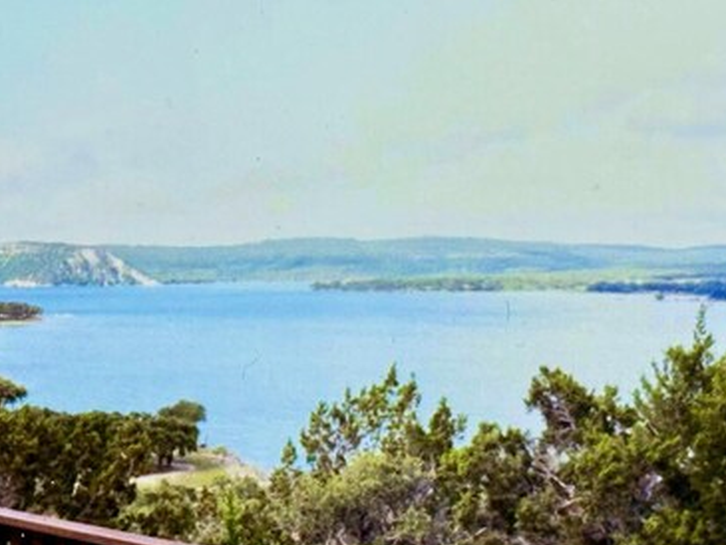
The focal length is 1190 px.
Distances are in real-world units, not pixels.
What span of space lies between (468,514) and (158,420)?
63 cm

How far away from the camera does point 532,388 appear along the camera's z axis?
88.2 inches

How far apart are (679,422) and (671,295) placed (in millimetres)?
258

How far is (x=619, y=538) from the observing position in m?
2.27

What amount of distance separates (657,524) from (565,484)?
188 millimetres

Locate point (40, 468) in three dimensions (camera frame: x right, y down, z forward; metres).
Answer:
(-0.63, 0.38, 2.31)

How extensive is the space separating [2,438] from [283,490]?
0.54 metres

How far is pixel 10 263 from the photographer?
85.5 inches

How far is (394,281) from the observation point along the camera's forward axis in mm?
2244

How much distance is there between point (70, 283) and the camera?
2.18 meters

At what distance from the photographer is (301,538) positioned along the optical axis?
7.57 ft

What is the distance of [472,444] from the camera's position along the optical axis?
2.27m

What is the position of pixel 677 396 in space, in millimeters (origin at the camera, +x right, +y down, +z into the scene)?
(603, 239, 2262)

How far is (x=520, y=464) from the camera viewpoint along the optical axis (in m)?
2.29

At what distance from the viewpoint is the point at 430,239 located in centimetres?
224

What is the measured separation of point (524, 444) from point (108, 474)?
810mm

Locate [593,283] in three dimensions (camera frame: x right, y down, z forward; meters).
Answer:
(0.43, 0.02, 2.23)

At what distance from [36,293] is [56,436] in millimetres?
274
